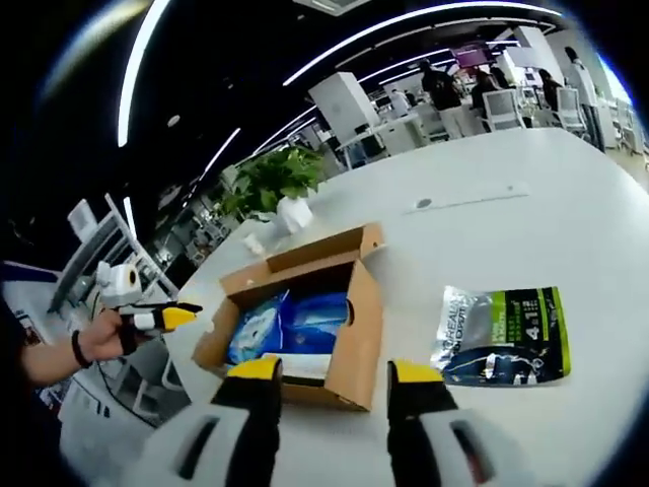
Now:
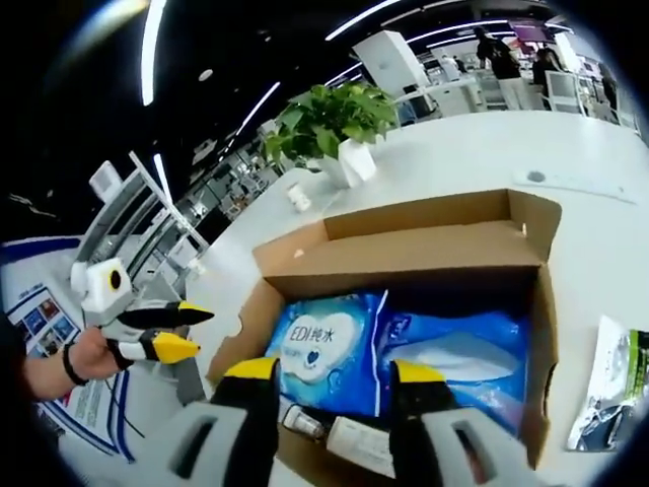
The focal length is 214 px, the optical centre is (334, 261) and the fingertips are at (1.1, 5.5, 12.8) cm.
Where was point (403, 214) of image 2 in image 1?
[311, 250]
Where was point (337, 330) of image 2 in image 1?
[267, 316]
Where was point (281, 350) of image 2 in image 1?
[239, 338]
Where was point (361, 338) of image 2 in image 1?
[277, 316]
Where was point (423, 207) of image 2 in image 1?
[321, 244]
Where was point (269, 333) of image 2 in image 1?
[232, 332]
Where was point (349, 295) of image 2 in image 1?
[273, 297]
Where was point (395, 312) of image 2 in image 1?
[295, 301]
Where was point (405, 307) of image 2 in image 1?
[300, 297]
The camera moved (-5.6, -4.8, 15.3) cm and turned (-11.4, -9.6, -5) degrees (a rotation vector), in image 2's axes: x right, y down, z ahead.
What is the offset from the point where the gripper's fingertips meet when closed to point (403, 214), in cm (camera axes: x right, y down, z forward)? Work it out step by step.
Same point in image 1: (311, 250)
Lens distortion: too large to triangulate
Estimated depth ~ 28.3 cm
Right of the camera ~ 9.6 cm
Down from the camera ~ -6.5 cm
Offset = (right, down, depth) - fingertips = (9.6, -6.5, 28.3) - (1.1, 5.5, 12.8) = (8.5, -12.0, 15.5) cm
Between the fingers? no
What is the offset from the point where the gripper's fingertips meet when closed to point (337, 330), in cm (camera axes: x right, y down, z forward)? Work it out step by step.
Same point in image 1: (267, 316)
Lens distortion: small
With the camera's turn undone = (267, 316) rotated by (11.4, 9.6, 5) degrees = (304, 267)
Shift in y = 267 - 330 = -63 px
Pixels from centre = 267 - 261 = 6 px
Depth = (focal length * move down - pixels from centre * move ahead) / shift = (214 * (-4.8) - 6 * 15.3) / (-63) = (-1027.2 - 91.8) / (-63) = -1119 / (-63) = 17.8 cm
Right of the camera ~ 0.3 cm
Down from the camera ~ 5.9 cm
Offset = (right, down, depth) - fingertips = (0.3, 5.9, 17.8) - (1.1, 5.5, 12.8) = (-0.8, 0.4, 5.0) cm
Between the fingers? no
